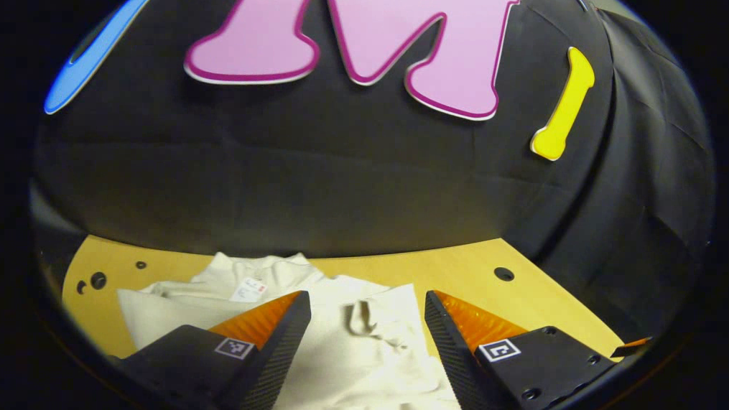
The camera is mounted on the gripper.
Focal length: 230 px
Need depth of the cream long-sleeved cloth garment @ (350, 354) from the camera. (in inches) Approx. 9.2 inches.
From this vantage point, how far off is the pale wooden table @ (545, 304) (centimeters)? Approx. 32.6 centimeters.
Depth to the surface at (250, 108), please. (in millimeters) Approx. 175 millimeters.
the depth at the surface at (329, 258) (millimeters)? Approx. 412 millimeters.
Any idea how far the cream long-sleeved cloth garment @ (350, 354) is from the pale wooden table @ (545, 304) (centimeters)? Approx. 40.5 centimeters.
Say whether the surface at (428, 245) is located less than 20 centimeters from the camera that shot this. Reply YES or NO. NO.
